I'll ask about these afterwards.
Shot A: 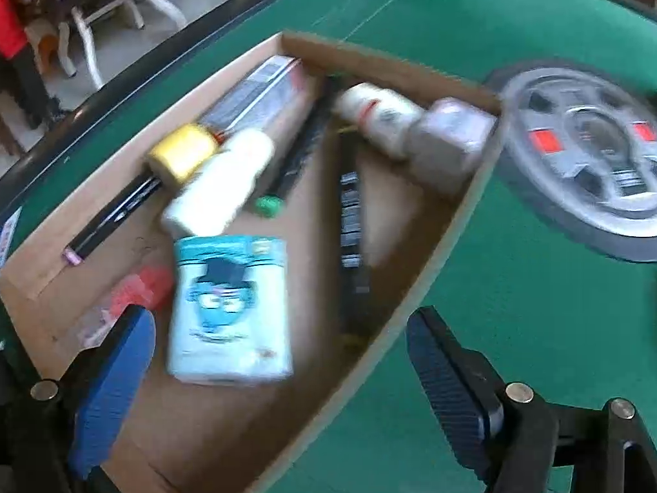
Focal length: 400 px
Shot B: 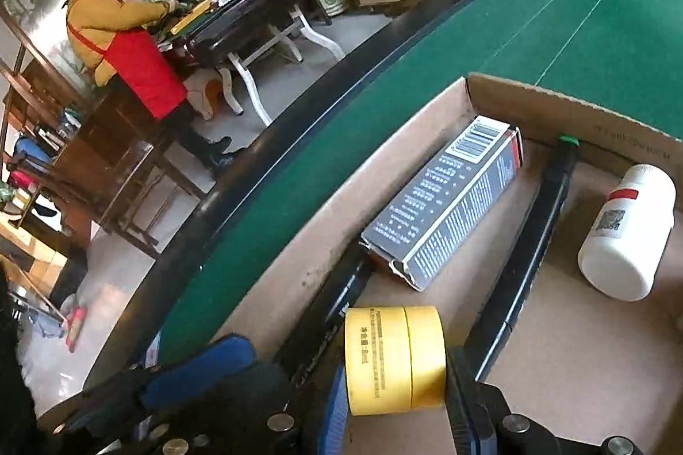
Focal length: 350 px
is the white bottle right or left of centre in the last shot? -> right
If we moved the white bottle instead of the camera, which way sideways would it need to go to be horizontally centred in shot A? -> right
